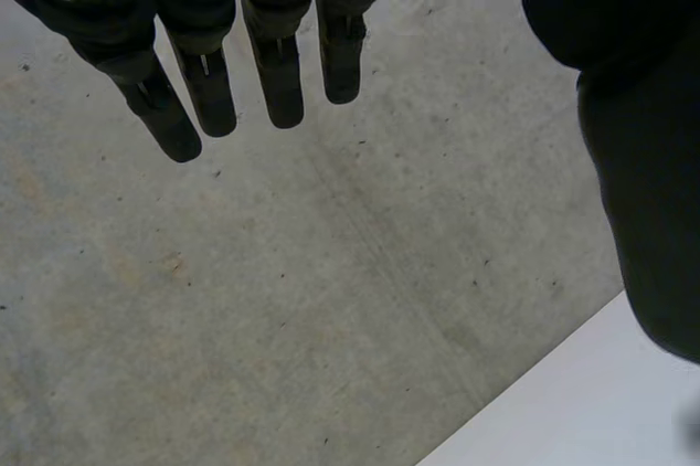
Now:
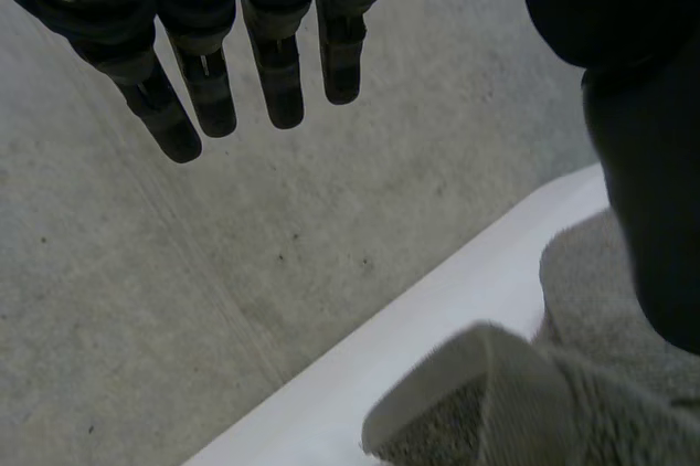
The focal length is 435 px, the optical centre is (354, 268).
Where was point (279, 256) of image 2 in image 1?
[473, 282]
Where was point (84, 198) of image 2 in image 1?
[310, 237]
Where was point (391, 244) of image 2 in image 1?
[578, 265]
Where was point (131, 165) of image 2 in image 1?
[344, 205]
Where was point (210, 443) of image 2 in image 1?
[423, 458]
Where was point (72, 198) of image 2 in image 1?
[301, 238]
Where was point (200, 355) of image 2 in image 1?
[410, 375]
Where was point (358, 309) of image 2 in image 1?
[550, 331]
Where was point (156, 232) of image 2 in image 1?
[367, 264]
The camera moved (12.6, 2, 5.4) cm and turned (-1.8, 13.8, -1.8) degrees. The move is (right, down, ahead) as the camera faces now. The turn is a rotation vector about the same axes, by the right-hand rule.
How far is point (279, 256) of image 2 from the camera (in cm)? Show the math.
Same point in image 1: (473, 282)
Lens distortion: small
With the camera's turn undone = (473, 282) rotated by (1.8, -13.8, 1.8) degrees = (365, 270)
Parallax in x = 365 - 279 = 86 px
Pixels from centre = 365 - 354 = 11 px
Depth = (focal length * move right - pixels from centre * move ahead) / parallax = (435 * 12.6 - 11 * 5.4) / 86 = (5481 - 59.4) / 86 = 5421.6 / 86 = 63.0 cm
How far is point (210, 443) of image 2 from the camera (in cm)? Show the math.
Same point in image 1: (423, 458)
Lens distortion: small
With the camera's turn undone = (423, 458) rotated by (1.8, -13.8, 1.8) degrees = (312, 441)
Parallax in x = 312 - 210 = 102 px
Pixels from centre = 312 - 354 = -42 px
Depth = (focal length * move right - pixels from centre * move ahead) / parallax = (435 * 12.6 - (-42) * 5.4) / 102 = (5481 - (-226.8)) / 102 = 5707.8 / 102 = 56.0 cm
